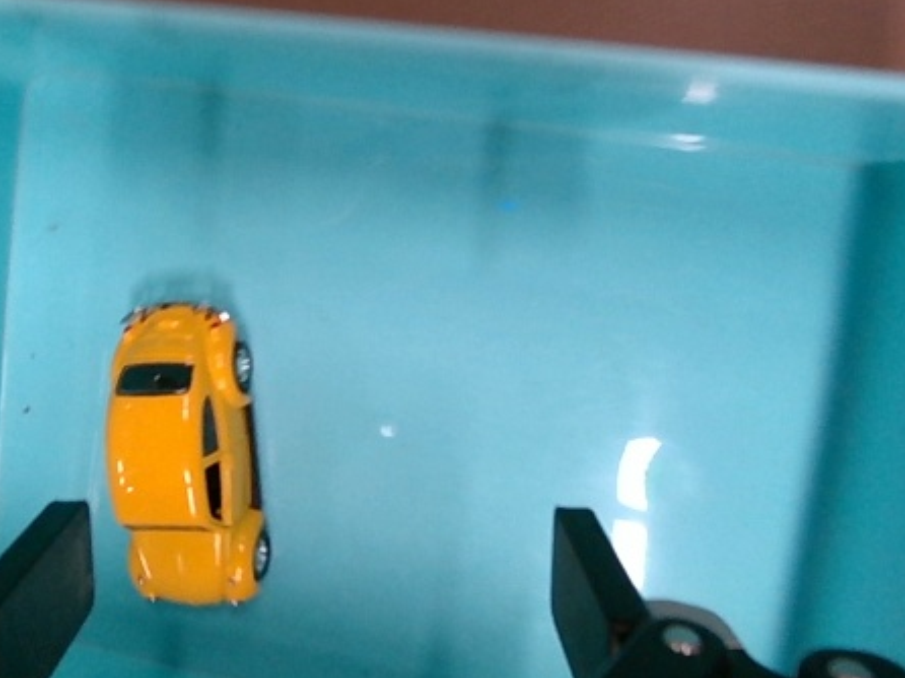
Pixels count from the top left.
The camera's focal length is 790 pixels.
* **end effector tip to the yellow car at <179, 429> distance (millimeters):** 99
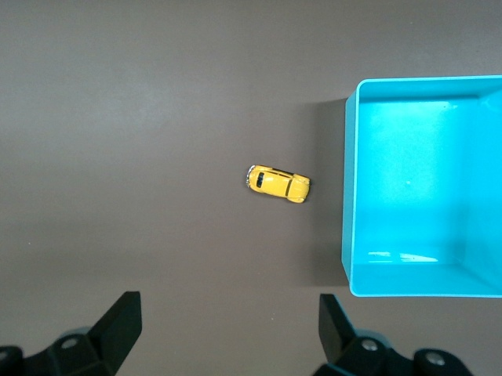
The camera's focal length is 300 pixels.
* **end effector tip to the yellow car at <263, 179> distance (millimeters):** 356
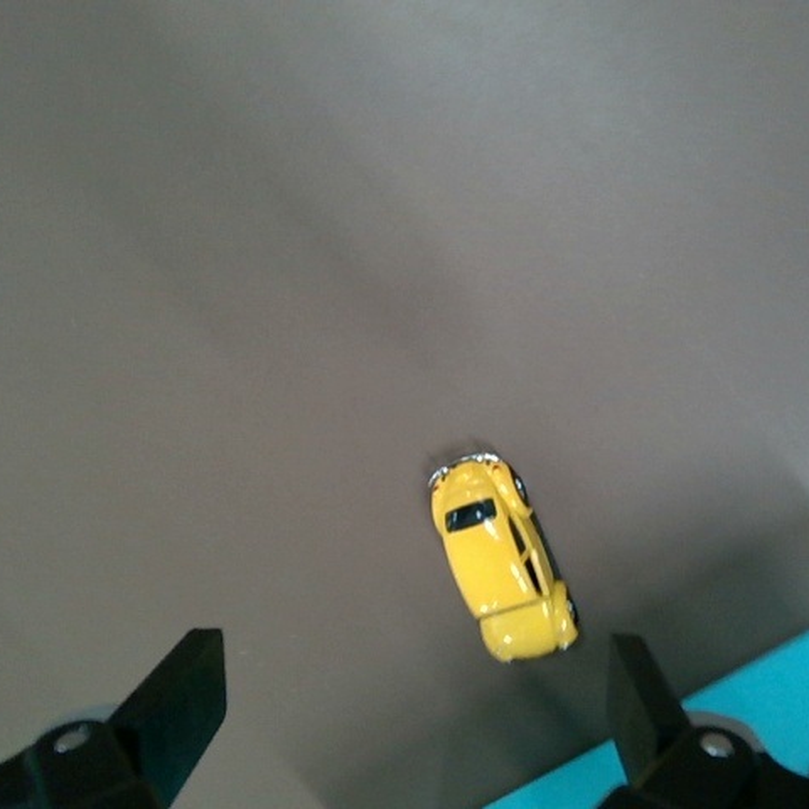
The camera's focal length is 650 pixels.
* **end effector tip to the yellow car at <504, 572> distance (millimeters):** 143
